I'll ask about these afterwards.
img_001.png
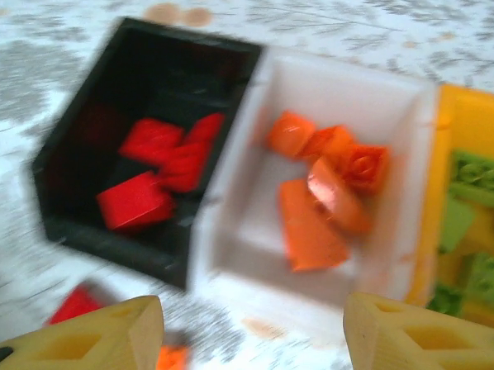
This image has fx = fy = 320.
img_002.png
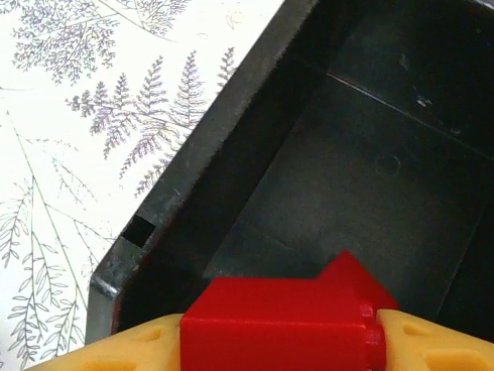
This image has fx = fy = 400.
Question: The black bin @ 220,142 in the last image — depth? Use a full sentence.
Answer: The distance from the camera to the black bin @ 220,142 in the last image is 110 millimeters.

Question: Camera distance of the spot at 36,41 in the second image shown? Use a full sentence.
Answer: The photo places the spot at 36,41 in the second image shown at a depth of 216 millimeters.

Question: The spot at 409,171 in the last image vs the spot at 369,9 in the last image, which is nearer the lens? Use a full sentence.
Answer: When the spot at 409,171 in the last image and the spot at 369,9 in the last image are compared by distance to the camera, the closer is the spot at 369,9 in the last image.

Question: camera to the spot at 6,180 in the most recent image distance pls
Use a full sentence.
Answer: Measured from the camera, the spot at 6,180 in the most recent image is 195 millimeters away.

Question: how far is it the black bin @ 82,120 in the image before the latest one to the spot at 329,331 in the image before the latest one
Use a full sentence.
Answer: The spot at 329,331 in the image before the latest one lies at a distance from the black bin @ 82,120 in the image before the latest one of about 220 millimeters.

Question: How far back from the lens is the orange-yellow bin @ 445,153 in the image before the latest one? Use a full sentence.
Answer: The estimated depth of the orange-yellow bin @ 445,153 in the image before the latest one from the camera is 192 millimeters.

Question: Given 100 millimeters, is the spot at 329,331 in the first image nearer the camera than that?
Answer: no

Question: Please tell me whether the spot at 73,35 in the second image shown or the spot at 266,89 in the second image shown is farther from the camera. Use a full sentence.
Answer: Between the spot at 266,89 in the second image shown and the spot at 73,35 in the second image shown, the one that lies farther from the camera is the spot at 73,35 in the second image shown.

